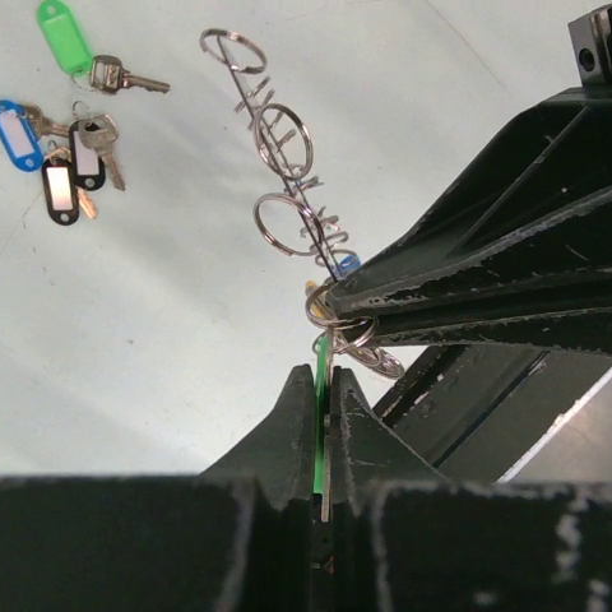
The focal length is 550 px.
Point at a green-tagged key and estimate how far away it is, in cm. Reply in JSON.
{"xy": [58, 35], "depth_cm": 36.4}
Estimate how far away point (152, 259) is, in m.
0.418
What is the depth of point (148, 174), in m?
0.400
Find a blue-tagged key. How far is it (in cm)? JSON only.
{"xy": [9, 115], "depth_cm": 37.3}
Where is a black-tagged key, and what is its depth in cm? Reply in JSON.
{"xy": [58, 172], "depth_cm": 38.8}
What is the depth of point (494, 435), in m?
0.495
